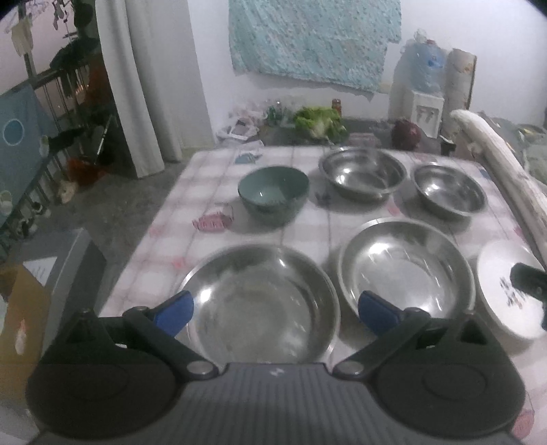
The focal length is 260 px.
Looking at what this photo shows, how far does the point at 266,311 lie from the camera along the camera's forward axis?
0.31 meters

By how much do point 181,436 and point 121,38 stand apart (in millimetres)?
1686

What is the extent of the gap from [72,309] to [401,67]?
2.42 metres

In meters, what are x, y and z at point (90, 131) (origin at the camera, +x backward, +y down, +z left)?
(-1.455, -0.768, 1.406)

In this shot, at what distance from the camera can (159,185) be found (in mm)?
1480

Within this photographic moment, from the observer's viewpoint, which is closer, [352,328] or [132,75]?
[352,328]

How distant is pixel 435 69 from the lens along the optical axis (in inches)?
50.86

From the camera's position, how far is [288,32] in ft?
5.06

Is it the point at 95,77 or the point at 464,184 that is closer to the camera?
the point at 464,184

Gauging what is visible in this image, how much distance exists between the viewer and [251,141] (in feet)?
5.78

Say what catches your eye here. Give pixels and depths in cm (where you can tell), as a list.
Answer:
- white plate [505, 294]
- teal ceramic bowl [272, 193]: 45.2 cm
- leafy green vegetable [319, 123]: 70.0 cm
- table [218, 160]: 59.6 cm
- dark red round vegetable [405, 134]: 63.9 cm
- wide shallow steel dish [261, 301]: 31.8 cm

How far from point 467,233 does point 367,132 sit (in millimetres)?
540

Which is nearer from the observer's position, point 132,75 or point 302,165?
point 302,165

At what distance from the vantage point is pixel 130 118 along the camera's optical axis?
50.51 inches

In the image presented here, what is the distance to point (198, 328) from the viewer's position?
11.35 inches

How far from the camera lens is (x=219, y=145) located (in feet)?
5.77

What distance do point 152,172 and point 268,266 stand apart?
156.1 cm

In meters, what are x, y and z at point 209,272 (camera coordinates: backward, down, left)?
(-0.327, 0.052, 0.087)
